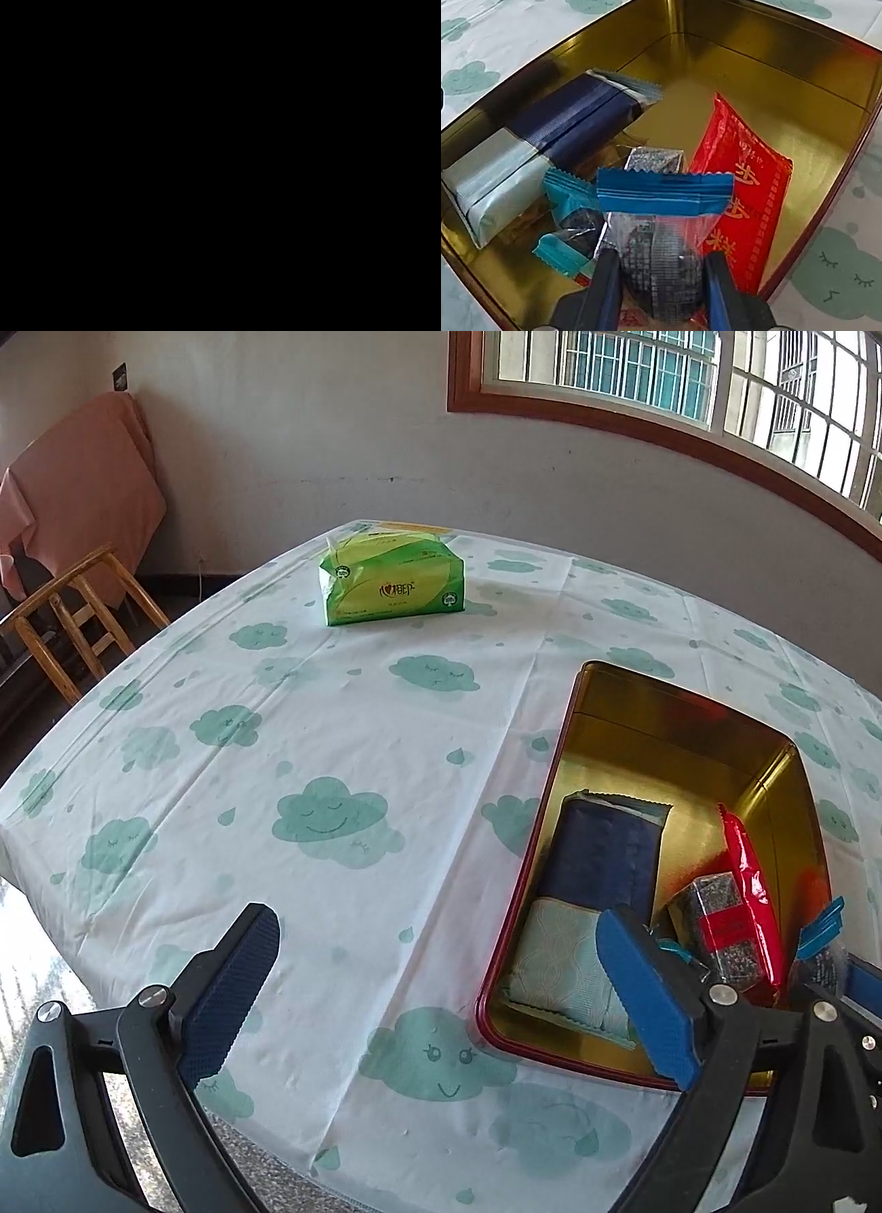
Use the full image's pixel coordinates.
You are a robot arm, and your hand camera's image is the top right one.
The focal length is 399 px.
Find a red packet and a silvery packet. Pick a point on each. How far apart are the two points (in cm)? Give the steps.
Red packet: at (746, 186), depth ≈ 18.1 cm
Silvery packet: at (655, 156), depth ≈ 18.4 cm
Difference in the image plane ≈ 4.4 cm
Depth difference = 18.4 - 18.1 = 0.3 cm
Total distance = sqrt(difference in the image plane^2 + depth difference^2) = sqrt(4.4^2 + 0.3^2) = 4.4 cm
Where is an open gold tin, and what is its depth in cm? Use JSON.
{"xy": [732, 56], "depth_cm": 28.8}
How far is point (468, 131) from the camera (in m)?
0.204
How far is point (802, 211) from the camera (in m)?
0.203
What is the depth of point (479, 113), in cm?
20.6
